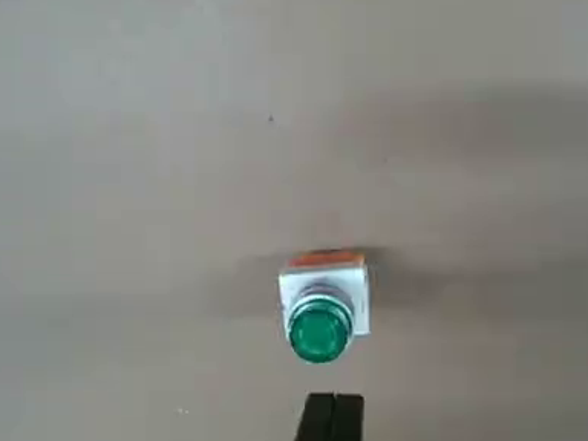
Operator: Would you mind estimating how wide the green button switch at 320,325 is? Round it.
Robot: 2 cm
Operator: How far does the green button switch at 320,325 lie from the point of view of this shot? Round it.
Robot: 22 cm
